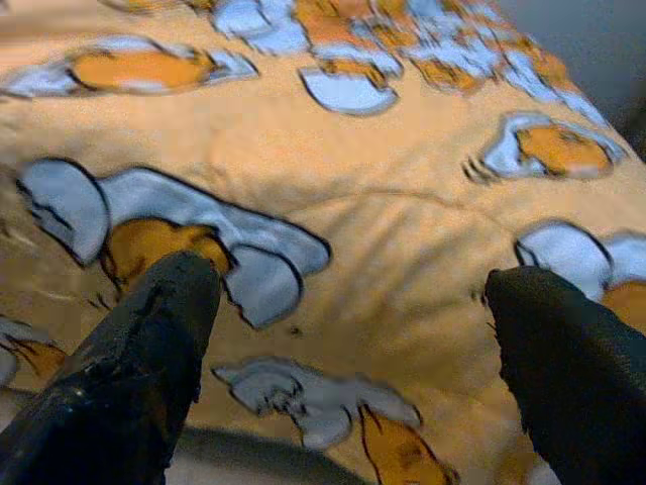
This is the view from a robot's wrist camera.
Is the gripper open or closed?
open
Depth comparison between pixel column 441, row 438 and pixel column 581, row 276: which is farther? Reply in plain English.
Of pixel column 441, row 438 and pixel column 581, row 276, the one with the larger depth is pixel column 441, row 438.
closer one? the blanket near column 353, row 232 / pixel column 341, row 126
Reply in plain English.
The blanket near column 353, row 232 and pixel column 341, row 126 differ in depth, and the closer of them is the blanket near column 353, row 232.
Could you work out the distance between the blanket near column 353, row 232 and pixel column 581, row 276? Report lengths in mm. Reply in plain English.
Measured in 3D, the distance from the blanket near column 353, row 232 to pixel column 581, row 276 is 237 millimetres.
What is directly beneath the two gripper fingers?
patterned fabric
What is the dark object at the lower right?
a gripper finger
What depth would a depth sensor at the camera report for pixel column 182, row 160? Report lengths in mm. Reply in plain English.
From the viewpoint of this photo, pixel column 182, row 160 is 392 millimetres away.
